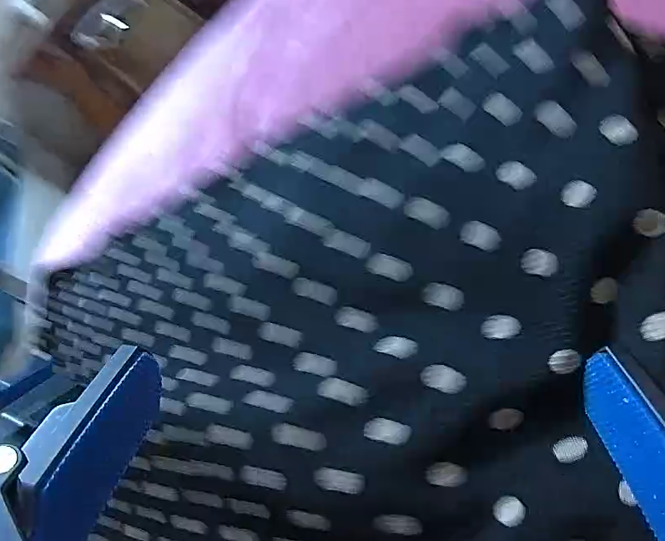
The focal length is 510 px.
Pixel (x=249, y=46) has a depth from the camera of 359 millimetres.
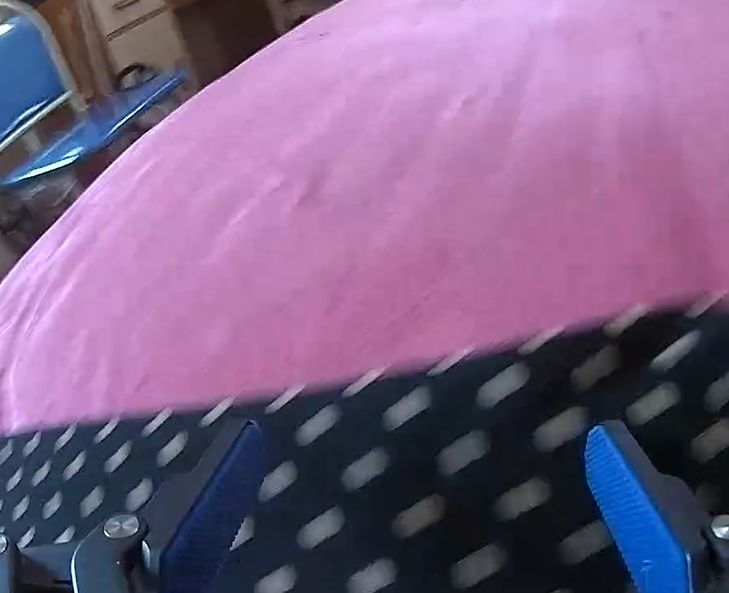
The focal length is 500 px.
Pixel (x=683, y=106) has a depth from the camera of 248 millimetres.
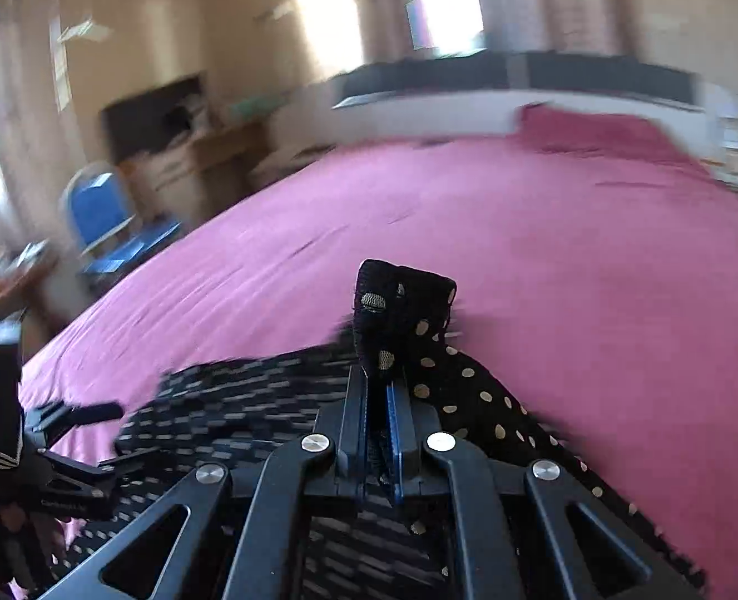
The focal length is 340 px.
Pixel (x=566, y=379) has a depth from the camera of 266 millimetres.
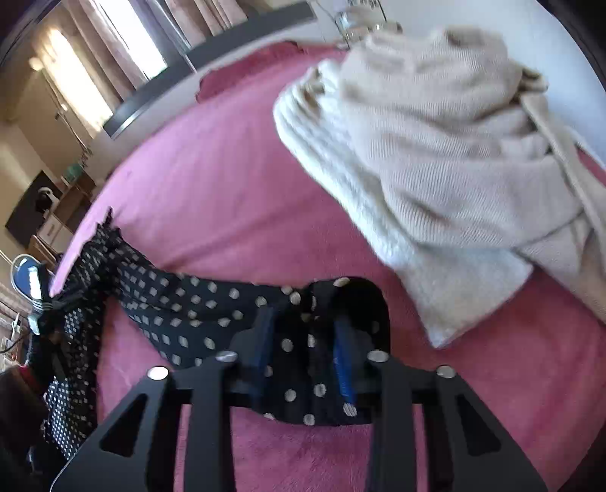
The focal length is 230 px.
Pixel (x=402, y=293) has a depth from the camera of 129 millimetres.
